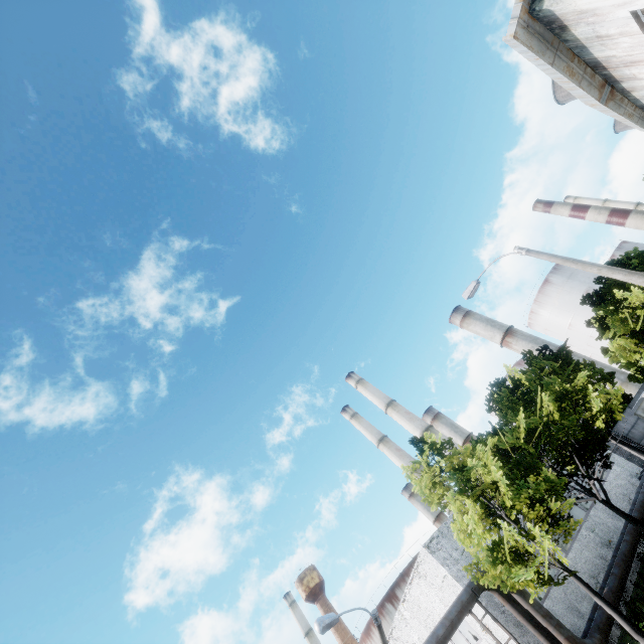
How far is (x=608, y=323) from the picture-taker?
22.5m

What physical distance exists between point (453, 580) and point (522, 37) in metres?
22.5

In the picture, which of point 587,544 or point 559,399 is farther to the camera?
point 587,544

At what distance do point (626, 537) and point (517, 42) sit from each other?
23491 millimetres

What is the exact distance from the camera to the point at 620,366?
112 ft

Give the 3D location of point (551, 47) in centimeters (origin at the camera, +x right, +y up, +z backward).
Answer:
(707, 844, -991)

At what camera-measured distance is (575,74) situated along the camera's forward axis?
11.6 m

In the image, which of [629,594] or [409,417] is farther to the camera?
[409,417]

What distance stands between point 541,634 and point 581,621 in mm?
3341

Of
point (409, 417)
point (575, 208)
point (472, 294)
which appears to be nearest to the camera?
point (472, 294)

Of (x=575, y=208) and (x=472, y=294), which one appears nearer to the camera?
(x=472, y=294)

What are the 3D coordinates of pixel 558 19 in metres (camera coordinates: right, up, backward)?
(6.39, 8.16, -8.69)

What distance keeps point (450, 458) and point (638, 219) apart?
87.2 meters

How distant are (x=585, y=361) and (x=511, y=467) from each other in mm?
10631

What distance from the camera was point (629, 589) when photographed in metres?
16.8

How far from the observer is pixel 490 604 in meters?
15.7

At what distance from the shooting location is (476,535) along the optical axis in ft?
42.2

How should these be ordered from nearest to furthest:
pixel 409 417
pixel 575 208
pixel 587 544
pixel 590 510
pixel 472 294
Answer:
pixel 472 294 < pixel 587 544 < pixel 590 510 < pixel 409 417 < pixel 575 208

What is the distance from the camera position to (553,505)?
12938 millimetres

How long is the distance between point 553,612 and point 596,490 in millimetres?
6740

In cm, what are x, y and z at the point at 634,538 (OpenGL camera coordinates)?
(1650, -1145, -1700)

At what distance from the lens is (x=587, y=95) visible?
13.2m

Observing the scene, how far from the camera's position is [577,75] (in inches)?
463
